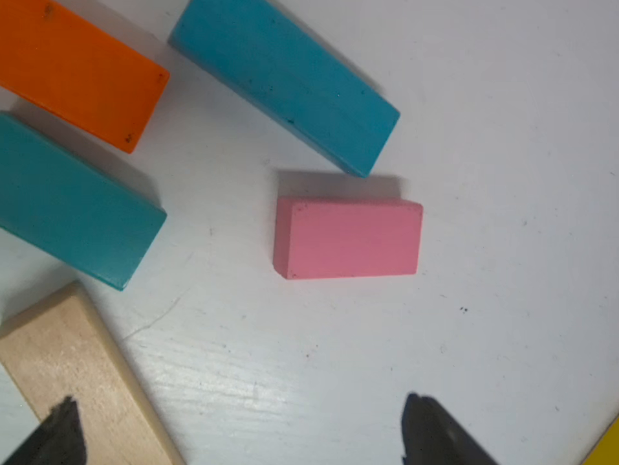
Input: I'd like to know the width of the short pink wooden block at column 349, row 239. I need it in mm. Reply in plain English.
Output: roughly 31 mm
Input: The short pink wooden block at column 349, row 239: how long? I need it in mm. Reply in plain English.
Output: Approximately 61 mm.
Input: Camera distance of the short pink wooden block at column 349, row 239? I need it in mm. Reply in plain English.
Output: Roughly 171 mm.
